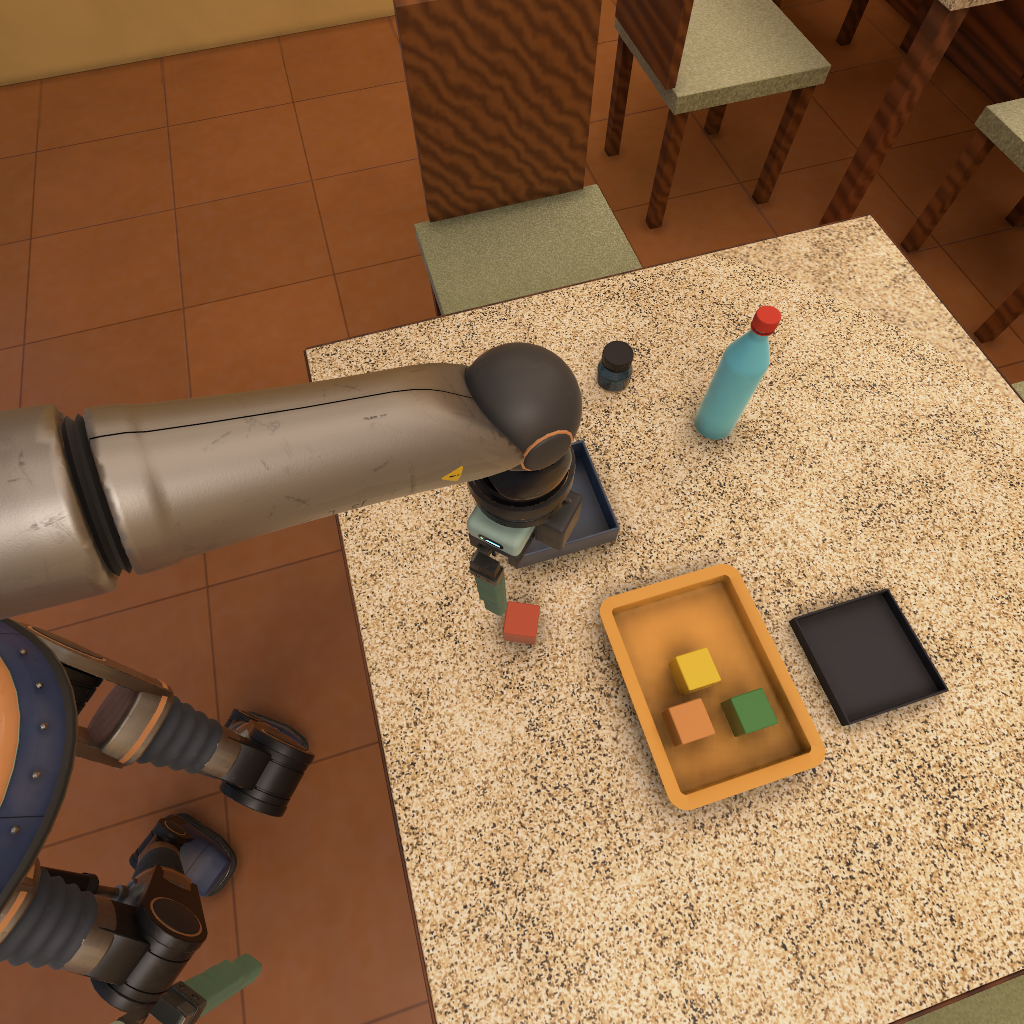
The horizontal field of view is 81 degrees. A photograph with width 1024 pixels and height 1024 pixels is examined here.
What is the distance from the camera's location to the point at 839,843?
647 millimetres

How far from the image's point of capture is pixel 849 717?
69.8 centimetres

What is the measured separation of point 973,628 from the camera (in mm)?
744

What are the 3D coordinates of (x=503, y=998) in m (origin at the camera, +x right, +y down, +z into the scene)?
(-0.008, 0.480, 0.594)

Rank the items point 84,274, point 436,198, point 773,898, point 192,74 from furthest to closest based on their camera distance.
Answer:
point 192,74 → point 84,274 → point 436,198 → point 773,898

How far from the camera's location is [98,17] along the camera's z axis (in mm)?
2429

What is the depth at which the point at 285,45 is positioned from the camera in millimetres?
2625

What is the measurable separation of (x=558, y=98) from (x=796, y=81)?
36.30 inches

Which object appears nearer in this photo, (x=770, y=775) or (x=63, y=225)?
(x=770, y=775)

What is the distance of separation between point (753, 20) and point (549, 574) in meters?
2.03

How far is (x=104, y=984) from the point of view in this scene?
0.83 metres

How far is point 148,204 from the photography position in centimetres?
219.9

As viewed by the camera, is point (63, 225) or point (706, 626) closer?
point (706, 626)

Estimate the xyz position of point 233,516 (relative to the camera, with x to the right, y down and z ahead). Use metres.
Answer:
(-0.107, 0.002, 0.232)

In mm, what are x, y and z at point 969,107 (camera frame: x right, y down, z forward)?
(1796, -1588, 2364)

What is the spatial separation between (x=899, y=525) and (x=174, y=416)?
2.848 ft

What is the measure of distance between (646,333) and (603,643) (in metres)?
0.50

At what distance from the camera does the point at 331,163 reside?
228.1 centimetres

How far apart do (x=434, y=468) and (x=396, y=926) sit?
1318mm

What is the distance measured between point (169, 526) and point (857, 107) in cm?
307.0

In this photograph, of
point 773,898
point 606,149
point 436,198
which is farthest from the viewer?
point 606,149

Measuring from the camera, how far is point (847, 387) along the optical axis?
902mm
